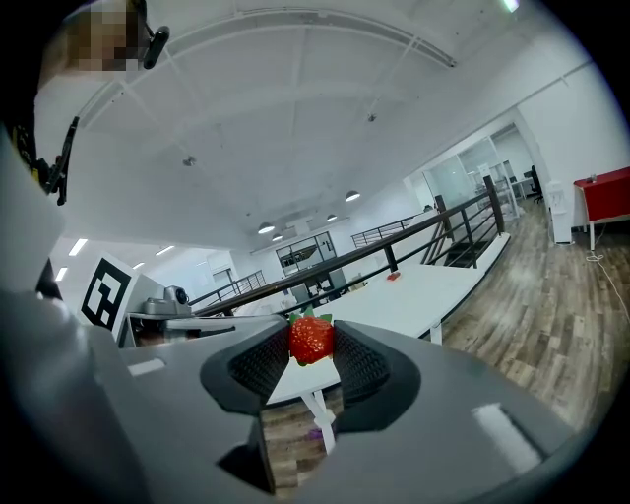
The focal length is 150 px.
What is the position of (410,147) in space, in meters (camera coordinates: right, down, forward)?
(2.521, -2.693, 3.047)

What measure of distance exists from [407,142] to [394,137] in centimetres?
45.3

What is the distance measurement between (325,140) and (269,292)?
3808mm

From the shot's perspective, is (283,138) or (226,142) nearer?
(226,142)

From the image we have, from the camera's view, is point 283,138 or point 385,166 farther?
point 385,166

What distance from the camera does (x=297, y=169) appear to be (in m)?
3.948

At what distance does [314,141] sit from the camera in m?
3.162

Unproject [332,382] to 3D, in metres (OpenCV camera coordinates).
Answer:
(0.056, 0.434, 0.388)

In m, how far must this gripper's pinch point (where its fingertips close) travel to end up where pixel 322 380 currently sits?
0.491

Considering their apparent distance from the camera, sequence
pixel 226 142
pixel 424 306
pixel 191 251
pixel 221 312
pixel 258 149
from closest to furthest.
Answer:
pixel 424 306 → pixel 221 312 → pixel 226 142 → pixel 258 149 → pixel 191 251

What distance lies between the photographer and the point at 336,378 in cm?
39.5

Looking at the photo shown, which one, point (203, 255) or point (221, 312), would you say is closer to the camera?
point (221, 312)

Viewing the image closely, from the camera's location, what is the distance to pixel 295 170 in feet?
13.007

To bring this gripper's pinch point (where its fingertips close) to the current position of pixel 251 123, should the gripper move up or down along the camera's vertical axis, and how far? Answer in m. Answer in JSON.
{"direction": "up", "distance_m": 2.345}

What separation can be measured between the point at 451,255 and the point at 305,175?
466.9 centimetres

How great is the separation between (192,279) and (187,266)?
0.541 meters

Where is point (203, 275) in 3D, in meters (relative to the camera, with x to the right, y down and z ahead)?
(-4.300, 0.988, 4.894)

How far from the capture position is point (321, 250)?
7.874 metres

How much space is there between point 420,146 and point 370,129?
1.388 meters

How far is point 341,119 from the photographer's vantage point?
273.1 centimetres

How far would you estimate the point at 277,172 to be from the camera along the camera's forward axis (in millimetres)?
3722

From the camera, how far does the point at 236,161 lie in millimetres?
2781

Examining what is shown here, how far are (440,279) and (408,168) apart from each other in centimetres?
422.6

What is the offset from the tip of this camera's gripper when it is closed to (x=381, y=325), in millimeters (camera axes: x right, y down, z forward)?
(289, 270, 455)

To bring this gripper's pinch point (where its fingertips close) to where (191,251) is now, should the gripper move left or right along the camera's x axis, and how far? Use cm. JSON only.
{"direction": "left", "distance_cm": 482.4}

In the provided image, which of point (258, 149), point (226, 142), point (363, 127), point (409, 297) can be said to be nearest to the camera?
point (409, 297)

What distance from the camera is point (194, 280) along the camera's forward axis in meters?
4.745
